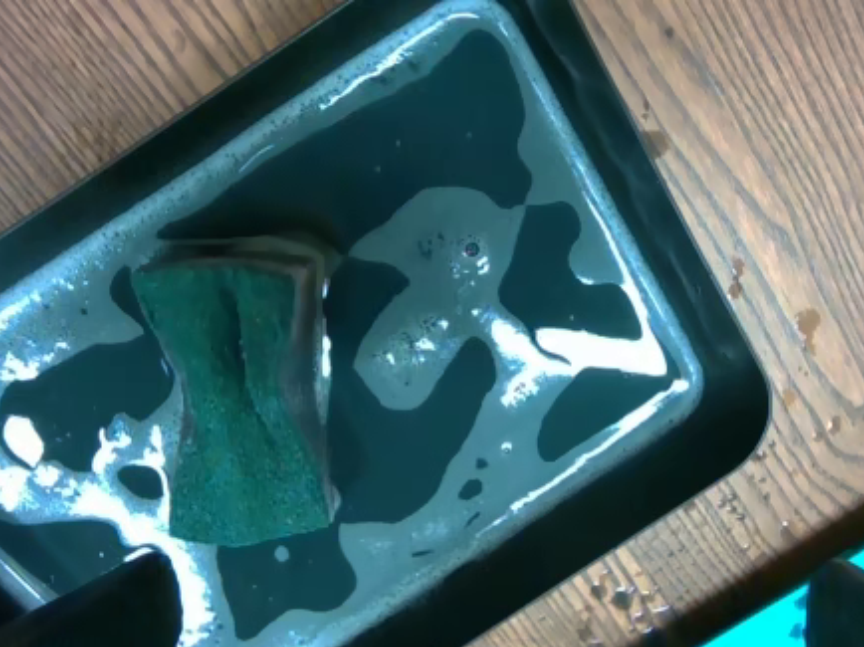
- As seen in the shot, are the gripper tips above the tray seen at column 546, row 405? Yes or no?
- No.
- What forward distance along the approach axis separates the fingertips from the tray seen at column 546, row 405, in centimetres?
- Roughly 14.3 cm.
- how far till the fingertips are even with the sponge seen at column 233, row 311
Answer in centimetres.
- Close to 10.6 cm.
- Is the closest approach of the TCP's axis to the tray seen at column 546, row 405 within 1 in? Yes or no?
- no
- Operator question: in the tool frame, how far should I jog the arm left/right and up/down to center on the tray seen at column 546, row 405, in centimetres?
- Move 2.0 cm to the right and 5.1 cm down.
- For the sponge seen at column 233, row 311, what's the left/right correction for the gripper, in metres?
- It comes to 0.076 m to the left.
